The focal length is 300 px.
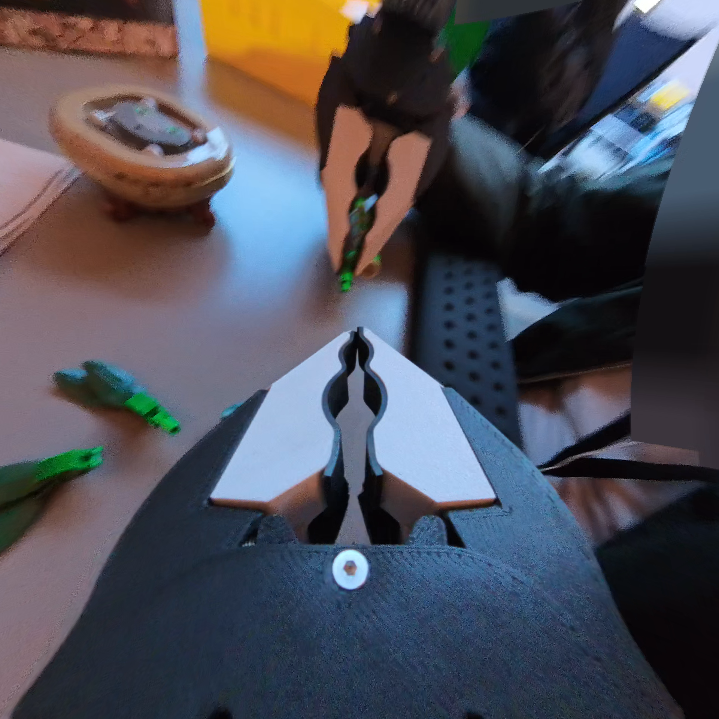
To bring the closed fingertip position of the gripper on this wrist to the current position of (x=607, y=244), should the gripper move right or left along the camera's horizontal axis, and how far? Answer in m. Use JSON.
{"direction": "right", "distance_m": 0.251}

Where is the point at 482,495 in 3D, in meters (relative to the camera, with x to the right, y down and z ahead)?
(0.027, 0.029, 0.065)

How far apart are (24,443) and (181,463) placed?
0.131 m

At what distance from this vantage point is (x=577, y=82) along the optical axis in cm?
76.0

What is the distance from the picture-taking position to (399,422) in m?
0.083

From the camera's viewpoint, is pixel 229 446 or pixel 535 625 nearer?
pixel 535 625

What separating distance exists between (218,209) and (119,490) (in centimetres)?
22.3

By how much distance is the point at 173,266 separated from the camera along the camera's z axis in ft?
0.709

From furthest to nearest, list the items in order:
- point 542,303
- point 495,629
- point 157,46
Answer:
point 542,303 > point 157,46 > point 495,629

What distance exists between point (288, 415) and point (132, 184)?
20.0cm

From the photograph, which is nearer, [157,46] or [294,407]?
[294,407]

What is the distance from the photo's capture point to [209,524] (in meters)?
0.060

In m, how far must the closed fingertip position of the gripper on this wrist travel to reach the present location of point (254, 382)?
0.084

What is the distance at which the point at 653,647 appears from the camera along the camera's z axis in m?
0.165

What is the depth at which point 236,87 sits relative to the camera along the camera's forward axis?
1.235 feet

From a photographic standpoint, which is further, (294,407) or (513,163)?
(513,163)

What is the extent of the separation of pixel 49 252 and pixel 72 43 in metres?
0.275

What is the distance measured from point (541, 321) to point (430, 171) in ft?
0.691

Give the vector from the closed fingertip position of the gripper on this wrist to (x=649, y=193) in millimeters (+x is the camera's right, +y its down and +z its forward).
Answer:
(270, -140, 128)

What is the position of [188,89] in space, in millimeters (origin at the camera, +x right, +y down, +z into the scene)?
(-191, -300, 336)

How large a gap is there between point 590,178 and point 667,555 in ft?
1.170

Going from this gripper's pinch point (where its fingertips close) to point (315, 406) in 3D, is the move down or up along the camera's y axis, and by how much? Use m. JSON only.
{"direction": "down", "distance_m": 0.028}

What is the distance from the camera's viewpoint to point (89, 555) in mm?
129

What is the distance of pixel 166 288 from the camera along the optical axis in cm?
20.6

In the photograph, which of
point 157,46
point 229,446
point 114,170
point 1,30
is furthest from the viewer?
point 157,46

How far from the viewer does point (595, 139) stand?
3.464 meters

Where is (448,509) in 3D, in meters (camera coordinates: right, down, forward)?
(0.019, 0.031, 0.063)
